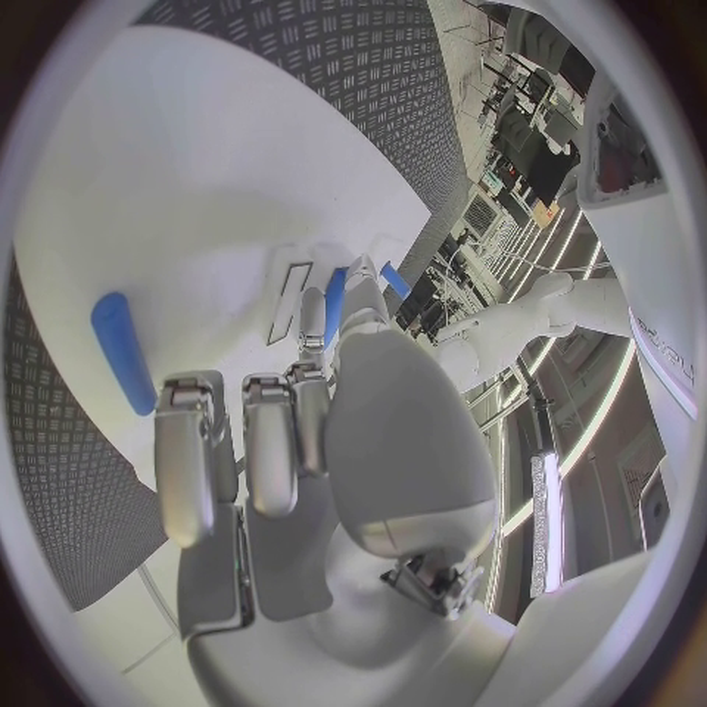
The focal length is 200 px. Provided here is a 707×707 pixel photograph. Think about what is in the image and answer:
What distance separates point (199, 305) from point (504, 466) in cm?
280.2

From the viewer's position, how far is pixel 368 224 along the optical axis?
0.519 ft

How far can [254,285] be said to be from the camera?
102 mm

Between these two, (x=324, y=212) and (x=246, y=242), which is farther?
(x=324, y=212)

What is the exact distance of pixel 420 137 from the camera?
0.124 meters

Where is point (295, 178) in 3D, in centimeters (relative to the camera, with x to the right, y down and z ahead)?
(-2.5, -6.7, 7.9)

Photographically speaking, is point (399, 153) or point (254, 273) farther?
point (399, 153)

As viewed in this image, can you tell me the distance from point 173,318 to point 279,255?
6.2 cm

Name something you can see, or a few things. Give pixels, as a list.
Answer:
- blue cylinder (121, 352)

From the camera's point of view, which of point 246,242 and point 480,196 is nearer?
point 246,242

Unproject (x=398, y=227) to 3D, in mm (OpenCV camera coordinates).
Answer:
(61, -119, 213)

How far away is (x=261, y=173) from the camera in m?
0.064

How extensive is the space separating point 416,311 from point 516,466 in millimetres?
2023

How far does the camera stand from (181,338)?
80mm

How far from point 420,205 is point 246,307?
0.780ft

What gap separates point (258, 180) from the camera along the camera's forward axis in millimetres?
66

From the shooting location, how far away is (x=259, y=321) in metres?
0.127

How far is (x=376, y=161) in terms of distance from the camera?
0.111 m
